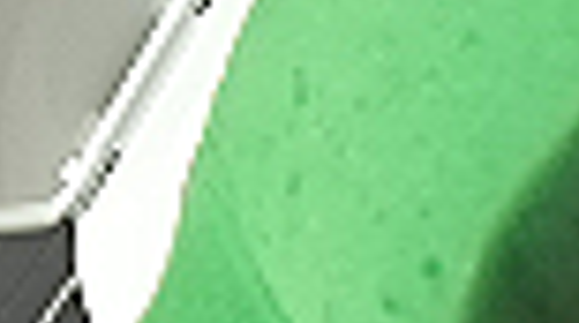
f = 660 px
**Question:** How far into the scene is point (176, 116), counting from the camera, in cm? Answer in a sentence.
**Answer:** Point (176, 116) has a depth from the camera of 49.2 centimeters.

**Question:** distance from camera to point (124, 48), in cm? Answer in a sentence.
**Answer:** In this image, the depth of point (124, 48) is roughly 51.7 centimeters.

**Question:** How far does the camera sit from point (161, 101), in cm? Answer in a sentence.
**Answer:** The camera sees point (161, 101) at a depth of 51.1 centimeters.

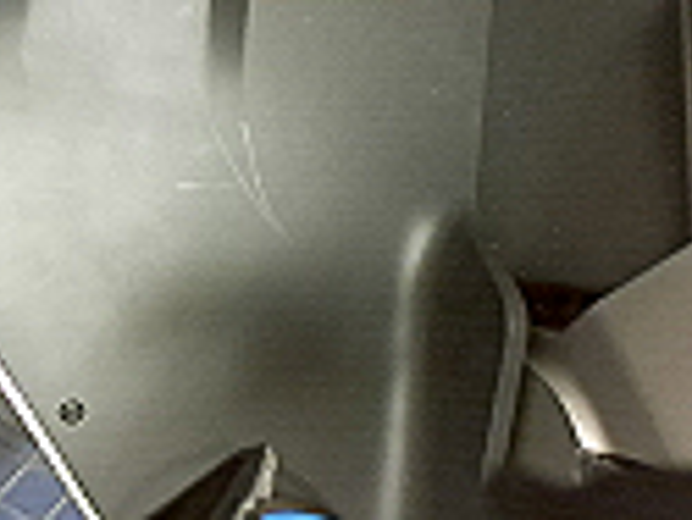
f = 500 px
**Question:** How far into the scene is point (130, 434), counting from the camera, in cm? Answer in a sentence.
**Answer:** Point (130, 434) has a depth from the camera of 20.3 centimeters.

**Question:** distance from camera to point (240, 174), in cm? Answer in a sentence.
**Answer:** In this image, the depth of point (240, 174) is roughly 21.8 centimeters.

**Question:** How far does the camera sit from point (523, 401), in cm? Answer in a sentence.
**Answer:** The camera sees point (523, 401) at a depth of 21.6 centimeters.

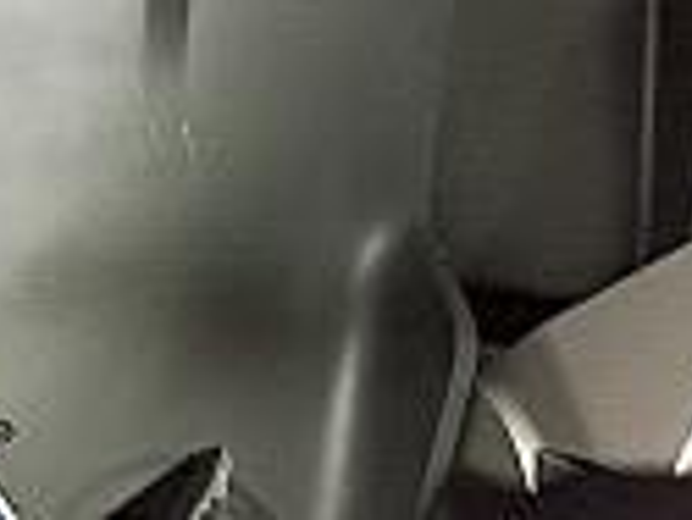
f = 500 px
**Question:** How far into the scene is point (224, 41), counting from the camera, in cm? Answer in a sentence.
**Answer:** Point (224, 41) has a depth from the camera of 19.9 centimeters.

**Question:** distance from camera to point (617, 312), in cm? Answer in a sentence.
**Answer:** In this image, the depth of point (617, 312) is roughly 18.5 centimeters.

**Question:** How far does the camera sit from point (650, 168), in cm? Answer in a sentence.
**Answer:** The camera sees point (650, 168) at a depth of 34.8 centimeters.

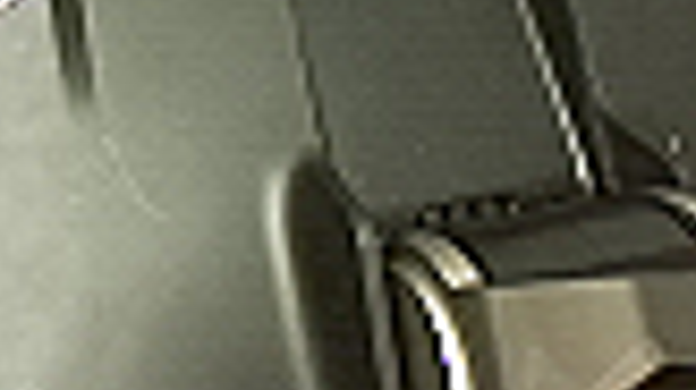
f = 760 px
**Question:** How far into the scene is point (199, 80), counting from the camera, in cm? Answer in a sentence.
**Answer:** Point (199, 80) has a depth from the camera of 41.8 centimeters.

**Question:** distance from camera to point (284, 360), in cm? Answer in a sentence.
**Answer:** In this image, the depth of point (284, 360) is roughly 40.4 centimeters.

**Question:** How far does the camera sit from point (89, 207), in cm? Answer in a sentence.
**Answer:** The camera sees point (89, 207) at a depth of 38.4 centimeters.

